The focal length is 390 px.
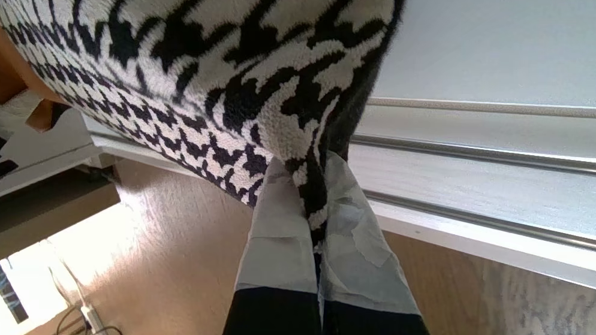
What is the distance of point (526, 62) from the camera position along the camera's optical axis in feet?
0.640

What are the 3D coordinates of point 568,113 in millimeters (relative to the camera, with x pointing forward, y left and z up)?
(196, -130, 26)

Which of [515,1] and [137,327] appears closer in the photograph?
[515,1]

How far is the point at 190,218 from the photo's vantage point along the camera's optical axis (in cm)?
62.0

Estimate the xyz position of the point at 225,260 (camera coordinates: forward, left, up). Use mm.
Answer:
(609, 118, -150)

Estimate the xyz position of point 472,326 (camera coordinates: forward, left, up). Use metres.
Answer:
(0.371, -0.165, -0.151)

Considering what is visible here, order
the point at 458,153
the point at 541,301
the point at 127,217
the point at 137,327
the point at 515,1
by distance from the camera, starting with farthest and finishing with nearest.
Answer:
the point at 137,327 > the point at 127,217 > the point at 541,301 > the point at 458,153 > the point at 515,1

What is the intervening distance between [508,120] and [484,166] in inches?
1.24

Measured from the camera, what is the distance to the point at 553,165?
0.210m

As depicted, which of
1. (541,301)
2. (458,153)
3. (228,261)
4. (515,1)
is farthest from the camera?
(228,261)

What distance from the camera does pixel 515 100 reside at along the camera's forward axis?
207 millimetres

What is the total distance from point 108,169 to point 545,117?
0.720 meters

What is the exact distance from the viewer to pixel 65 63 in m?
0.192

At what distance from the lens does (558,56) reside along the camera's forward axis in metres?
0.186

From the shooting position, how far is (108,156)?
683 mm

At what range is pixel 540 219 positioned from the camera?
0.747ft

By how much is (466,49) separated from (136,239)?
771 millimetres

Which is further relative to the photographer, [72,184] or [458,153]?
[72,184]

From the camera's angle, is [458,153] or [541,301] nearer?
[458,153]

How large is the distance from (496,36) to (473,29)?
0.44 inches

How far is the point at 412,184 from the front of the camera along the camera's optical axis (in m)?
0.267

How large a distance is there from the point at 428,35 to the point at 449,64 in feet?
0.064

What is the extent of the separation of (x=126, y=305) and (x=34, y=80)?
3.138 feet
